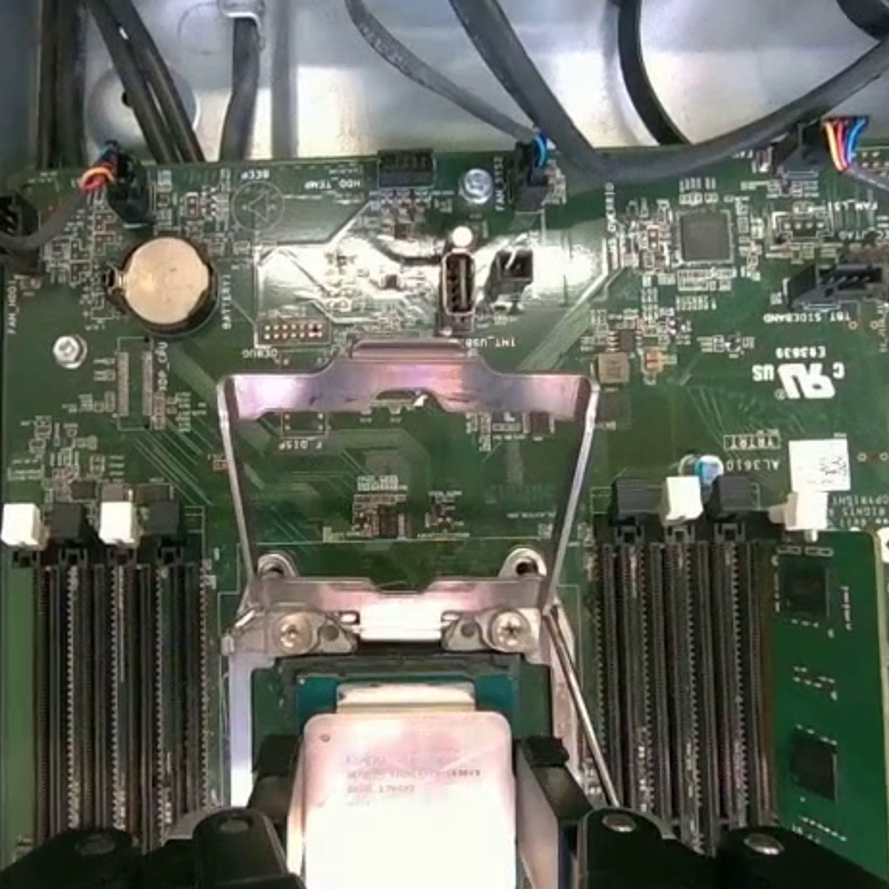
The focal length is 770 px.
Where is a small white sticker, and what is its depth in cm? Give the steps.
Position in the image: (820, 466)
Edges: (789, 465), (849, 465)
Size in the image = 849 − 789 = 60 px
Real size ≈ 1.3 cm
Distance = focal length × real size ÷ size in the image = 770 × 1.3 ÷ 60 = 16.7 cm
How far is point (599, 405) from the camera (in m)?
0.170
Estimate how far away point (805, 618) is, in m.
0.149
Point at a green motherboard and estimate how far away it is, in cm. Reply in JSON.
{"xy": [662, 289], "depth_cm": 17.2}
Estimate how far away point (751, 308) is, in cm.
17.1
